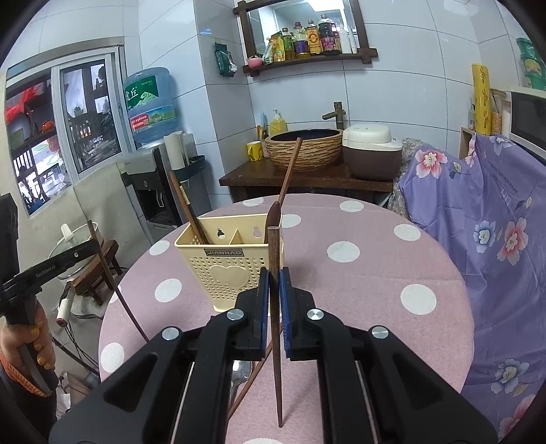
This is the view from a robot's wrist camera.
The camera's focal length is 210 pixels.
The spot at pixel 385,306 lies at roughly 289 mm from the camera.
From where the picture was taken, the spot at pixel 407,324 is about 249 mm away.
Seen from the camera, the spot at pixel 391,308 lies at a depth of 283 mm.
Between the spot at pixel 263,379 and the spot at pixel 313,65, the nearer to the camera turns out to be the spot at pixel 263,379.
